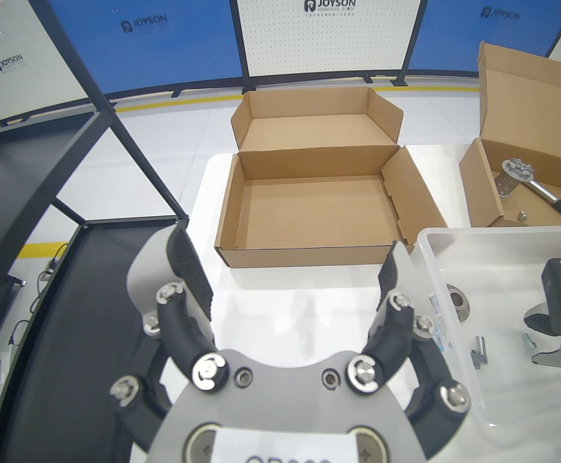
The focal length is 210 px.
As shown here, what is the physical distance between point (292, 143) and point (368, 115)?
227 millimetres

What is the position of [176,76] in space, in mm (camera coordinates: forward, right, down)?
(1425, -705, -1104)

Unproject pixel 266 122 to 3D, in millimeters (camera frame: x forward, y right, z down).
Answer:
(475, -21, -251)

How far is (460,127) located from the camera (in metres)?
1.31

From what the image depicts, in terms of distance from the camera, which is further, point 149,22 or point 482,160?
point 149,22

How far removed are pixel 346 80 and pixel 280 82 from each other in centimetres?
51.8

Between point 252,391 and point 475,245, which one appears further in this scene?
point 475,245

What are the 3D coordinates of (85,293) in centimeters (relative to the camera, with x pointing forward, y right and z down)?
(52.4, -50.1, 15.8)

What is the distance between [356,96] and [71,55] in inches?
21.23

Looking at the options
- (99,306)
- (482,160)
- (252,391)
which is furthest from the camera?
(99,306)

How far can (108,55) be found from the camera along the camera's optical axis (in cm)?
126.2

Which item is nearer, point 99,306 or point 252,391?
point 252,391

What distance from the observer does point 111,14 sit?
1098 millimetres

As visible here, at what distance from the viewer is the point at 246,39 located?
1302 millimetres

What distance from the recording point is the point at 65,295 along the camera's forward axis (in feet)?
1.71

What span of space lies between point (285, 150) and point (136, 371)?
0.37 metres

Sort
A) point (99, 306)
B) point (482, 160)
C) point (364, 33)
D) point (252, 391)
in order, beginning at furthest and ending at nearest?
point (364, 33) → point (99, 306) → point (482, 160) → point (252, 391)

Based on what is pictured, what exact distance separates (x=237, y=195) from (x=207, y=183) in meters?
0.10

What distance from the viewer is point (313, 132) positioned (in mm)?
438

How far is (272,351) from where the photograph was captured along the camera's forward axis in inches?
10.44

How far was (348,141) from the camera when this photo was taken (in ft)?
1.32

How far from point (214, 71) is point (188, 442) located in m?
1.87

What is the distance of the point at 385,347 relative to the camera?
0.230 feet
